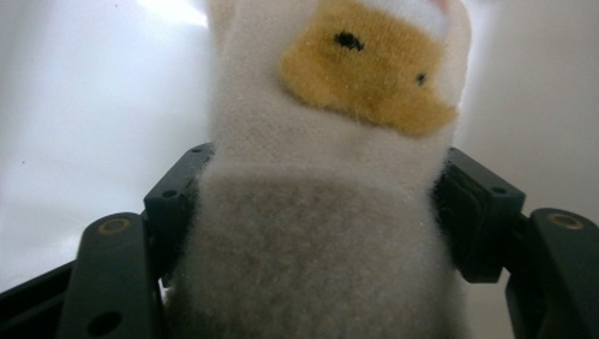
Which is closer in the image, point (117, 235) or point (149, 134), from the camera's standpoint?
point (117, 235)

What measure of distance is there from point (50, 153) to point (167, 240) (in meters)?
0.075

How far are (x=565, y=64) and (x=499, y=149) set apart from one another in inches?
2.69

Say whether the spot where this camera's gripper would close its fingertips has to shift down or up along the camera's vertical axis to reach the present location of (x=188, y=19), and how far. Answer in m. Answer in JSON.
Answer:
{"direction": "up", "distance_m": 0.057}

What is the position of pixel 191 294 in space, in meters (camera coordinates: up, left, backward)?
(-0.029, 0.025, -0.071)

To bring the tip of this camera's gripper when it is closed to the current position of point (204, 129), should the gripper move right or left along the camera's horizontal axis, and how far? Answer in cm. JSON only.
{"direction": "left", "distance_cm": 4.4}

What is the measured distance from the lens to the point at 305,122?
80 mm

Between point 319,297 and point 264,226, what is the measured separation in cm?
2.0

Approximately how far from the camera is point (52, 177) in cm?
11.4

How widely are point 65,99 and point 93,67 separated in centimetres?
1.6

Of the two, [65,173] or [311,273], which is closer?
[311,273]

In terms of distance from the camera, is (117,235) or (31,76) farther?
(31,76)

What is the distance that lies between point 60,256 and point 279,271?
0.099 m

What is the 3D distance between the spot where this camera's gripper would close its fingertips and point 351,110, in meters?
0.029

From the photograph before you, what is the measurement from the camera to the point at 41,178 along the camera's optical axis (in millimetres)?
113

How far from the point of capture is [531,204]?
0.174m

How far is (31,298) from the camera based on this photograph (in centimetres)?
6.2

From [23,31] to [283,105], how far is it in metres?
0.101

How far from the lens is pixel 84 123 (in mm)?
116

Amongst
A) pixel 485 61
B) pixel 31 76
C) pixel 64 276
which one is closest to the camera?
pixel 64 276

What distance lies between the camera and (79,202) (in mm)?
116

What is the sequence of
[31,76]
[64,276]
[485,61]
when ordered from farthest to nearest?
[485,61] → [31,76] → [64,276]

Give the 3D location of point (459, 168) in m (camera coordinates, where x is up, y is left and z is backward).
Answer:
(0.000, -0.045, -0.086)

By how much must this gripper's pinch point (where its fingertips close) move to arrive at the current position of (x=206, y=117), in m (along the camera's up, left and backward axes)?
(0.017, 0.043, -0.020)

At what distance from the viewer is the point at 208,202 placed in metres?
0.076

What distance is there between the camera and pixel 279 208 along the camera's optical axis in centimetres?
7.1

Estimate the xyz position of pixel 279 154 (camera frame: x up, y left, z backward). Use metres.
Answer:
(0.004, 0.005, -0.077)
